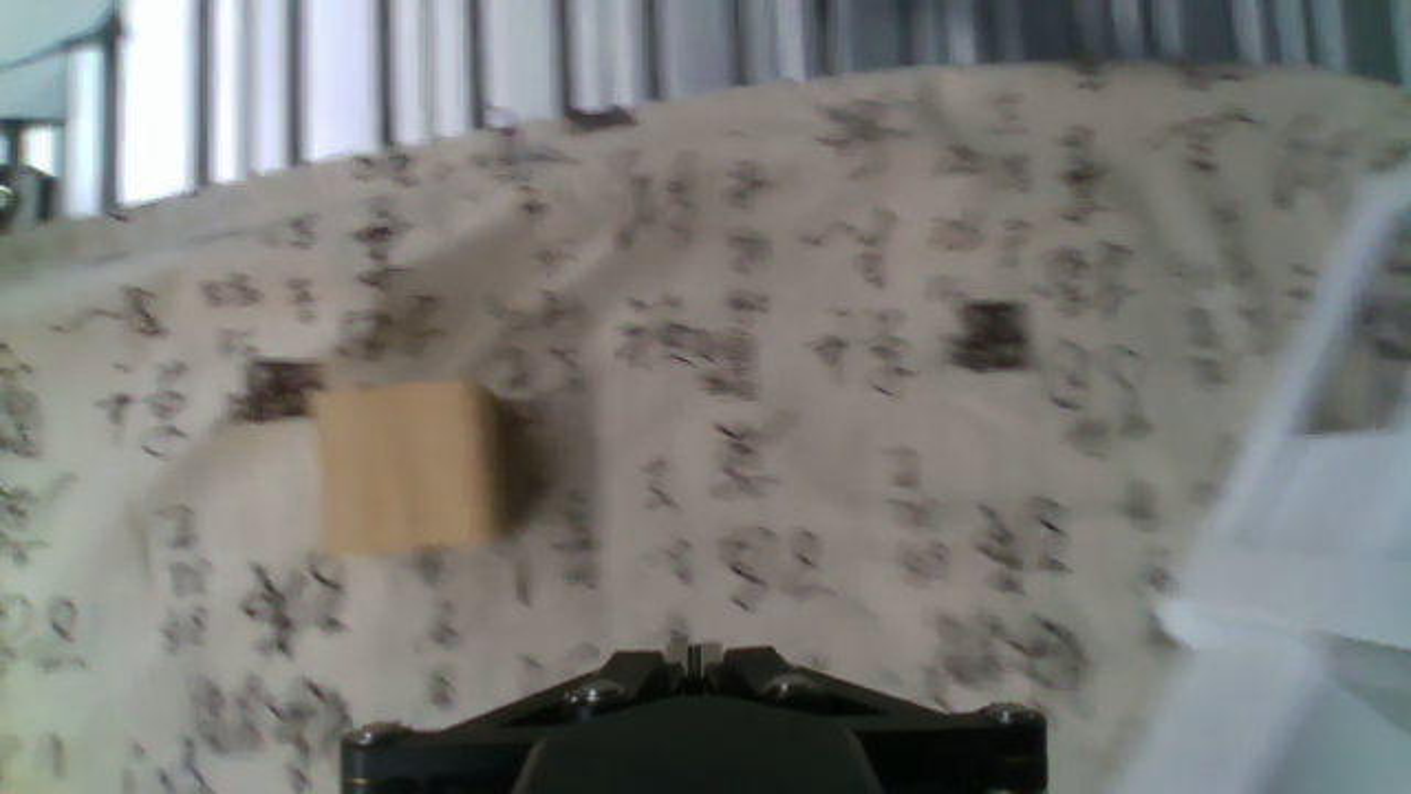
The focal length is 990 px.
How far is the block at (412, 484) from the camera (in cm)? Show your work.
Real span ~ 5.9 cm
Edges: (406, 384), (416, 549)
Span in the image = sqrt((416 - 406)**2 + (549 - 384)**2) = 165 px
Depth = focal length * real span / span in the image = 990 * 5.9 / 165 = 35.4 cm
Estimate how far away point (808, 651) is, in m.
0.413
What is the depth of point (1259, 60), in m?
0.464
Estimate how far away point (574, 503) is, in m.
0.417
